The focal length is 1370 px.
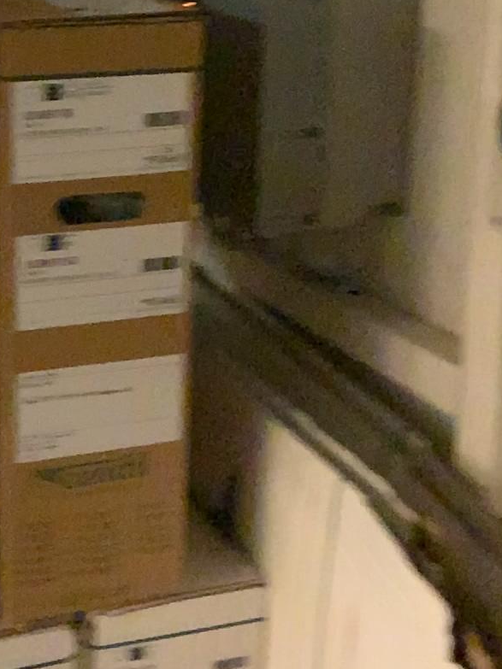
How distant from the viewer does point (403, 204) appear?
157 centimetres

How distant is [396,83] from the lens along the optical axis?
4.91 ft

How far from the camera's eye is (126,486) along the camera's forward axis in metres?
1.42

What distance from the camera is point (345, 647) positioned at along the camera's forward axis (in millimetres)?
1325

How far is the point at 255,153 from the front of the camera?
5.07 feet

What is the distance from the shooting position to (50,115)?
1238mm

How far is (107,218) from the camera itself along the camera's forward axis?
1307 millimetres

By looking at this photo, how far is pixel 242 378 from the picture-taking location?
1.58 meters

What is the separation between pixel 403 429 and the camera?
1588mm
